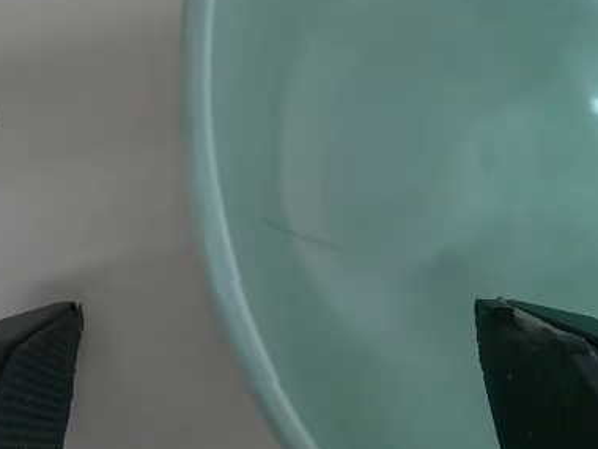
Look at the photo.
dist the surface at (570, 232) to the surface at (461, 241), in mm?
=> 26 mm
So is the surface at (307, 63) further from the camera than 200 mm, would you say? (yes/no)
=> no
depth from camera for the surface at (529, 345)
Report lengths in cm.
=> 8.7 cm
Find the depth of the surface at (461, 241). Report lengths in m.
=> 0.127 m
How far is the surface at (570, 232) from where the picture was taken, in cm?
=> 13.6 cm
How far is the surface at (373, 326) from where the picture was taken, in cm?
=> 11.3 cm
